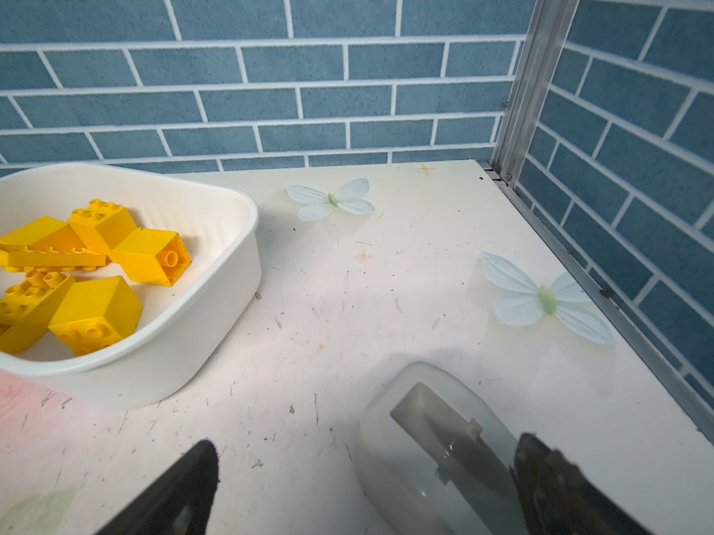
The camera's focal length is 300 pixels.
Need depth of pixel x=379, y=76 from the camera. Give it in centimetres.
About 39.7 centimetres.
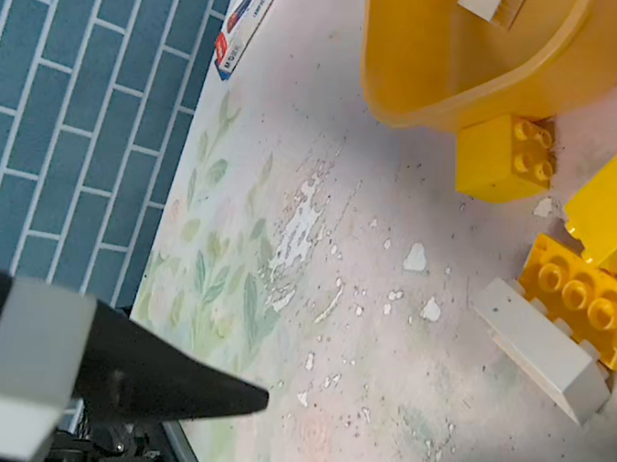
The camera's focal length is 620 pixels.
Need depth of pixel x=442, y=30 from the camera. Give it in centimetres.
About 38.2 centimetres.
